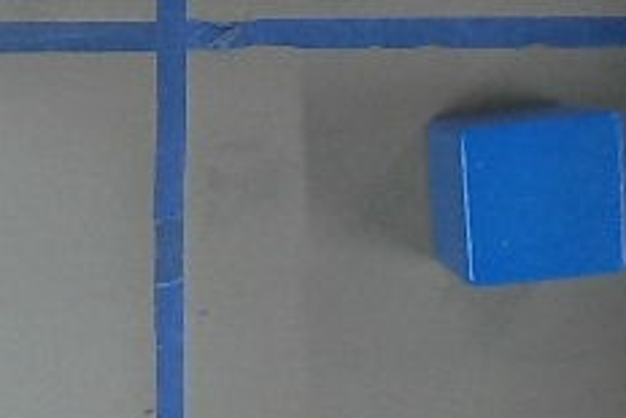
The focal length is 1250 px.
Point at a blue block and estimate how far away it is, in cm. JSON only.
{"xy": [524, 184], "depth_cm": 37.5}
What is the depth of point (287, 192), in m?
0.427
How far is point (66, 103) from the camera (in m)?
0.421
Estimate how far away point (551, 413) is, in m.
0.444
